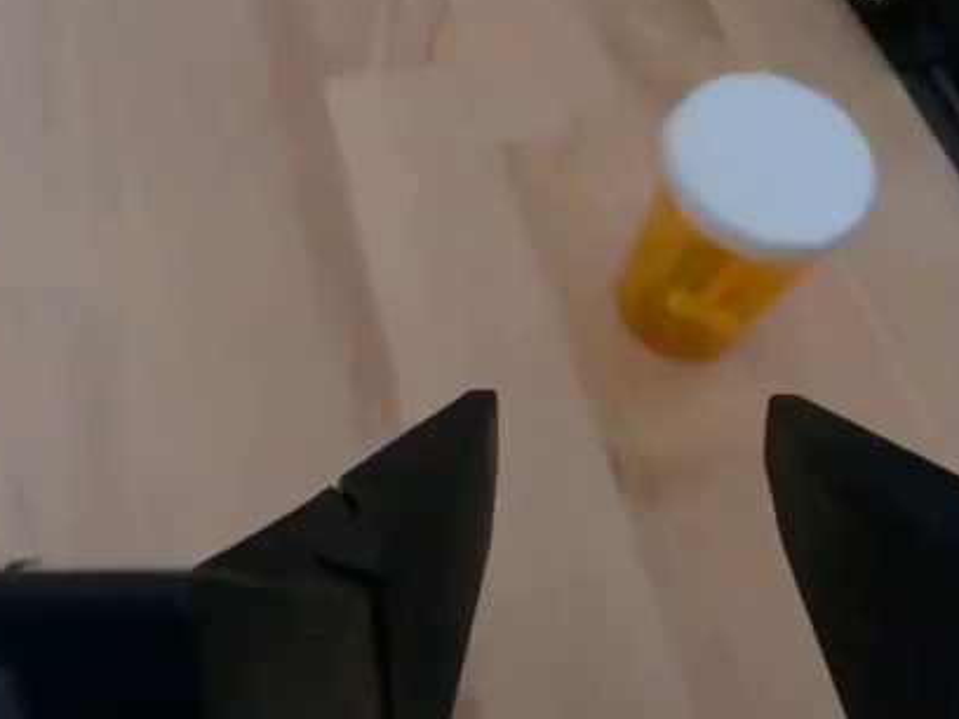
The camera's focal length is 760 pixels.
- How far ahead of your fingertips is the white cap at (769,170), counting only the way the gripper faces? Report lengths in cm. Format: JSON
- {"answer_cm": 6.0}
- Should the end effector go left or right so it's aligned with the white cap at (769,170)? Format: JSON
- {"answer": "right"}
